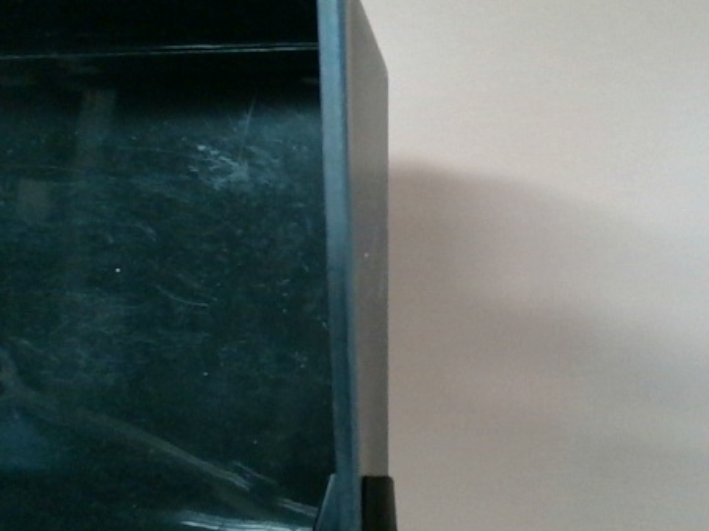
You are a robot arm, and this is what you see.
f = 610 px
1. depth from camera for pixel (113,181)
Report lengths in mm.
236 mm
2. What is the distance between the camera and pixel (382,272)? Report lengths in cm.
18.1 cm
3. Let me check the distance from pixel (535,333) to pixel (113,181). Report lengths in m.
0.230 m
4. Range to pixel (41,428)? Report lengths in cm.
25.4 cm
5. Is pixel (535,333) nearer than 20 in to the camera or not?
Yes
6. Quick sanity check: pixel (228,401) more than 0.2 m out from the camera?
Yes
